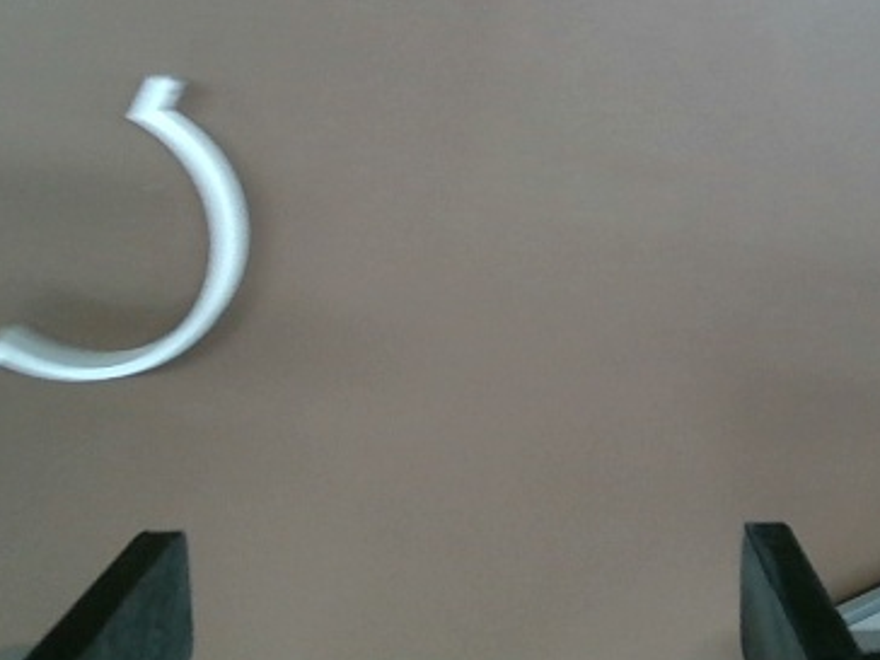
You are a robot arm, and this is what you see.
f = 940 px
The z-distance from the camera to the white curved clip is 513 mm.
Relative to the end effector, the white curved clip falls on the left.
